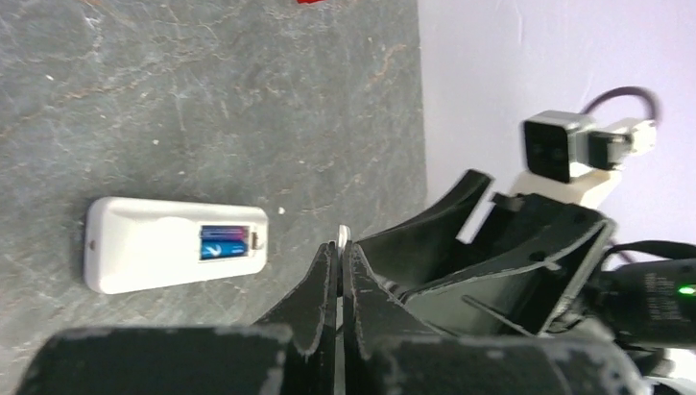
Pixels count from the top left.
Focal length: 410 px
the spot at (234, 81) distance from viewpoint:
30.5 centimetres
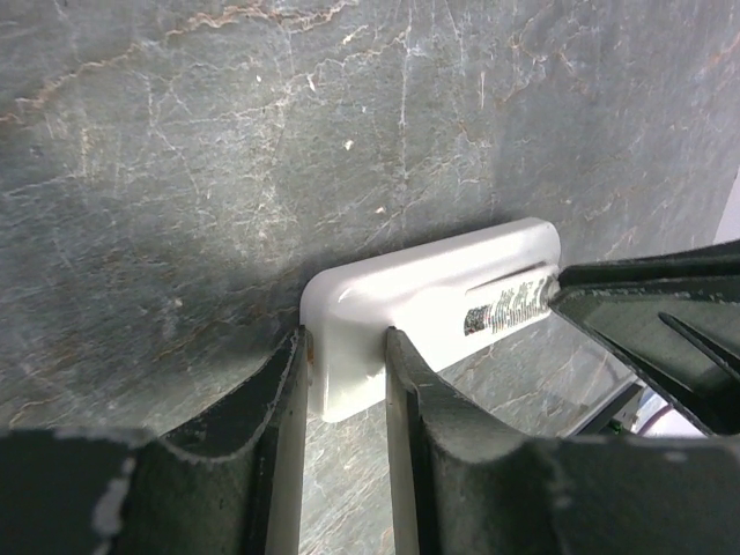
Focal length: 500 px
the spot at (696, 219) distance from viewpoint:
48.6 centimetres
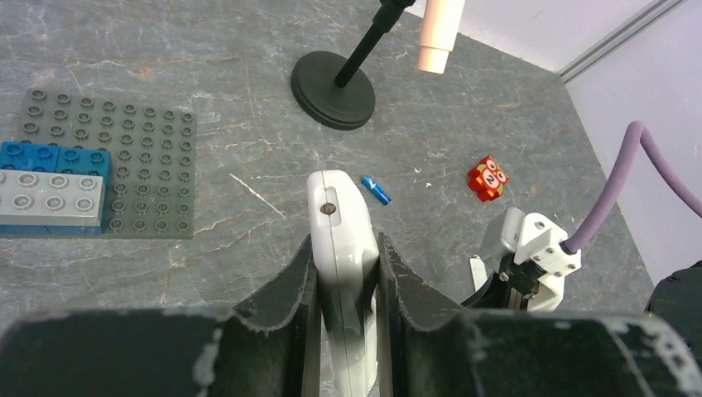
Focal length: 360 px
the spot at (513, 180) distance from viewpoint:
57.8 centimetres
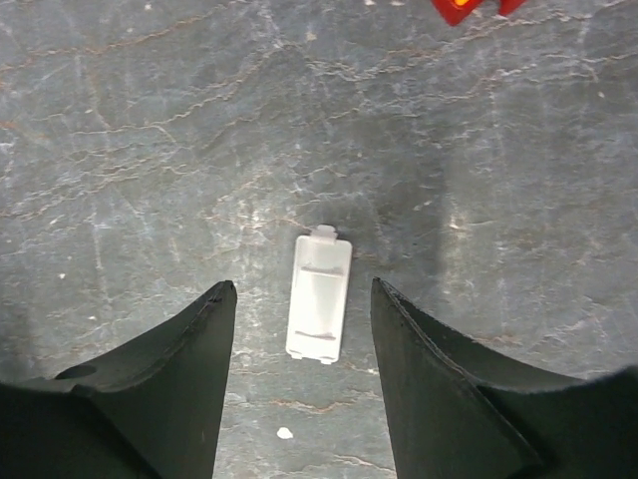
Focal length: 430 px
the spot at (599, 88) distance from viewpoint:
16.0 centimetres
